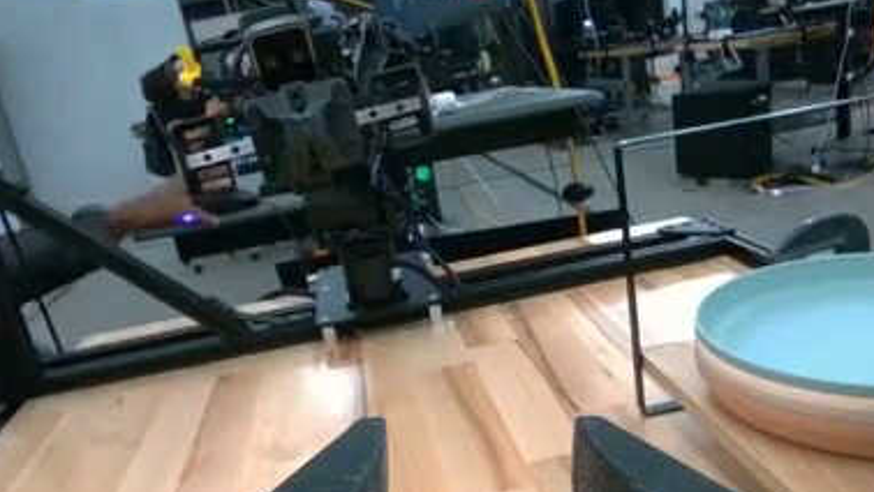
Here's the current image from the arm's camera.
**Based on this wrist cam shot, is the blue plate at (852, 324) left of where the TCP is now? Return a boolean.**
false

